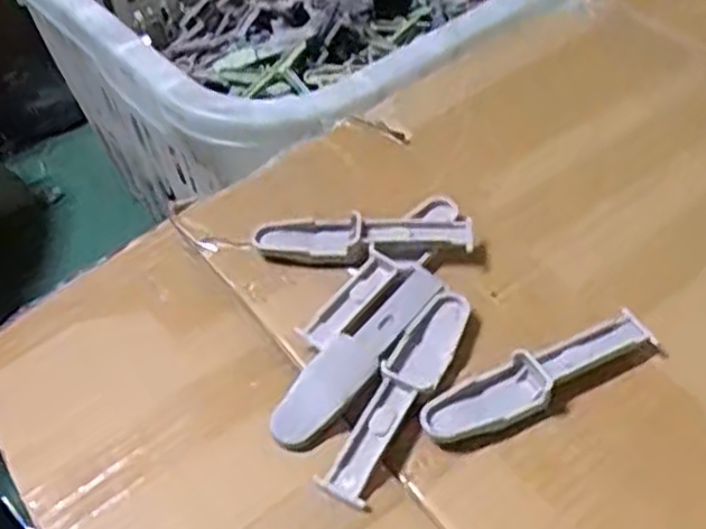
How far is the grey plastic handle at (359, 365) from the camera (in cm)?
33.2
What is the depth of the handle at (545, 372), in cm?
32.3
